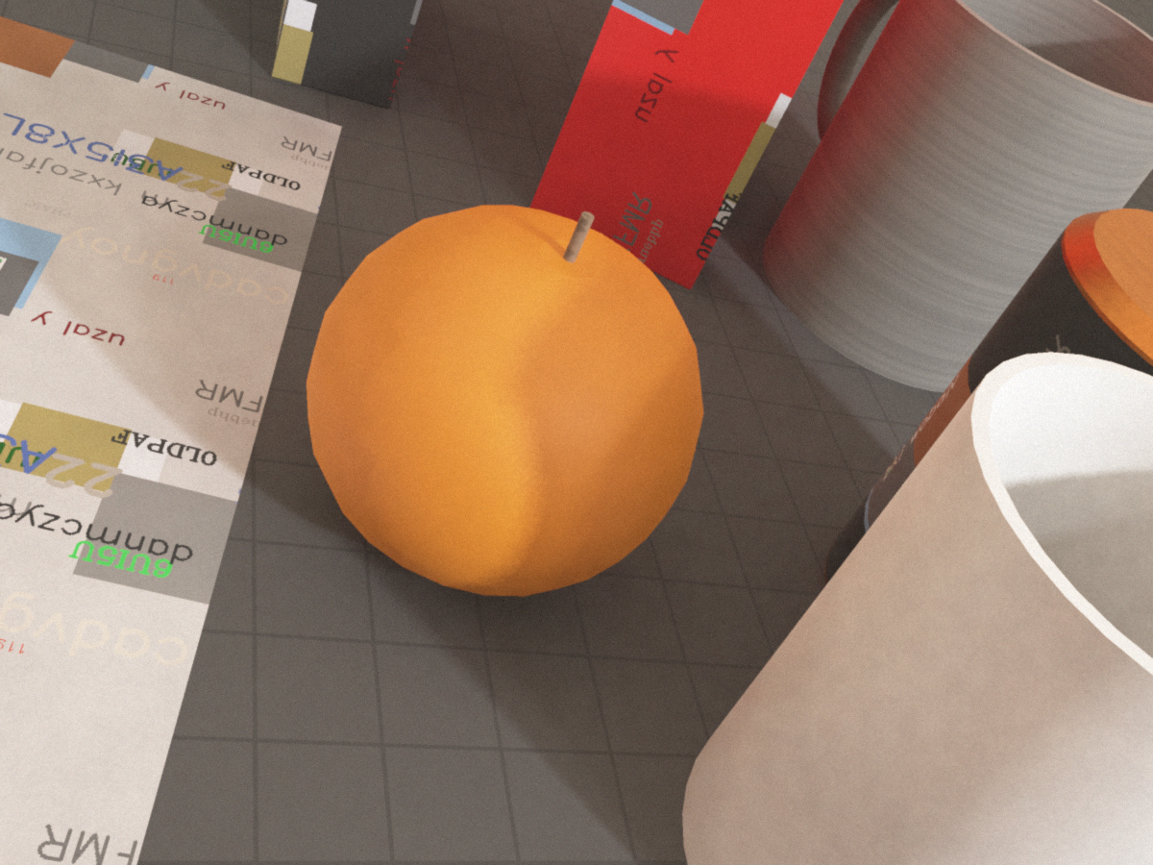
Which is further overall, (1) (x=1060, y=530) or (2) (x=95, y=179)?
(2) (x=95, y=179)

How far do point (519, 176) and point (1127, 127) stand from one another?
0.596ft

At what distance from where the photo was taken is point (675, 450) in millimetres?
245

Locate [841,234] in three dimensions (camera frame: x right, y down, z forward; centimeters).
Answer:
(8.2, -6.1, 38.9)

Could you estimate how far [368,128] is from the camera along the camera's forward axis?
1.303 ft

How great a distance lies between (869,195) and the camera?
379 mm

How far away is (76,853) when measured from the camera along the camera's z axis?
0.669ft

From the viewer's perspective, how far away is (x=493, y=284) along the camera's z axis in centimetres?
23.1

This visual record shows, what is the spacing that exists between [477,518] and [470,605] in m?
0.047

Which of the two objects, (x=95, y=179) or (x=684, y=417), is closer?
(x=684, y=417)

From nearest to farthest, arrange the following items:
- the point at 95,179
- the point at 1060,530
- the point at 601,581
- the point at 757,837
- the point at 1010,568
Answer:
the point at 1010,568 → the point at 757,837 → the point at 1060,530 → the point at 601,581 → the point at 95,179

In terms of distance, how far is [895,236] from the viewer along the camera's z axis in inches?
14.82

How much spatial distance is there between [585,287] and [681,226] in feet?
0.507

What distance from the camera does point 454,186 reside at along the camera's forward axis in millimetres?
391

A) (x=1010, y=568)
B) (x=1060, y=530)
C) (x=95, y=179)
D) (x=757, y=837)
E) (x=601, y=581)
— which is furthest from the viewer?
(x=95, y=179)

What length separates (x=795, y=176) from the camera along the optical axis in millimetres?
484

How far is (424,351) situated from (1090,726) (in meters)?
0.125

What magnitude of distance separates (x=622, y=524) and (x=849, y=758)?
63 mm

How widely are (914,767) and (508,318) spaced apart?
10.3 cm

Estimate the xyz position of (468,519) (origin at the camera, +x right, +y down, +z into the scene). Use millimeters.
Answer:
(-20, 16, 231)

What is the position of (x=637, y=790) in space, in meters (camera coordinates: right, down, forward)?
(0.012, 0.072, 0.253)

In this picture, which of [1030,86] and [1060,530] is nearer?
[1060,530]

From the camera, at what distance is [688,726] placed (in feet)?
0.884
